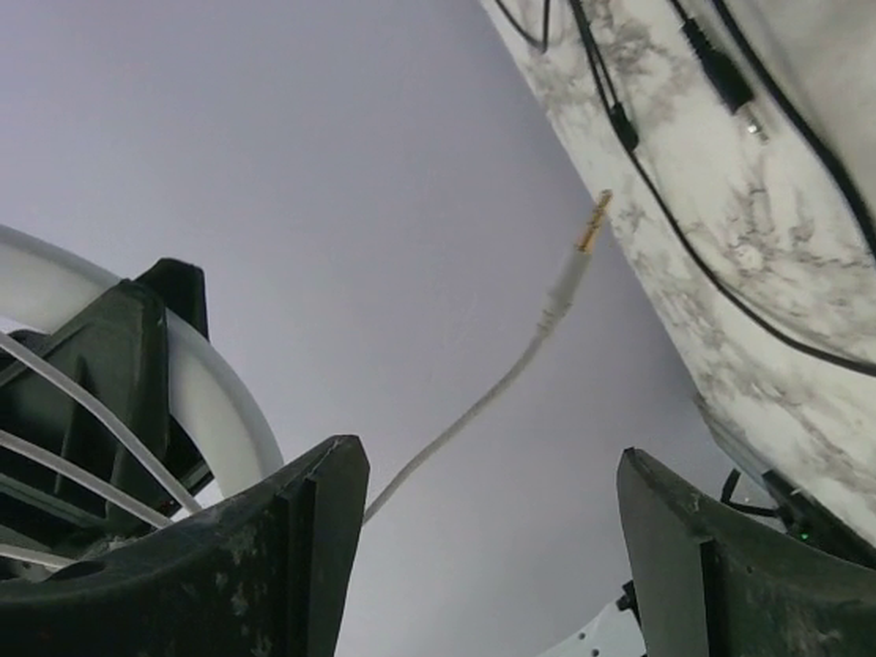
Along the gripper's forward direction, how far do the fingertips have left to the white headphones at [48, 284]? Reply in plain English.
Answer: Ignoring sideways offset, the white headphones at [48, 284] are ahead of the fingertips along the gripper's axis by 0.063 m.
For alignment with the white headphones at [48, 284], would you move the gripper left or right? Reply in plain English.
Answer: Relative to the gripper, the white headphones at [48, 284] are on the left.
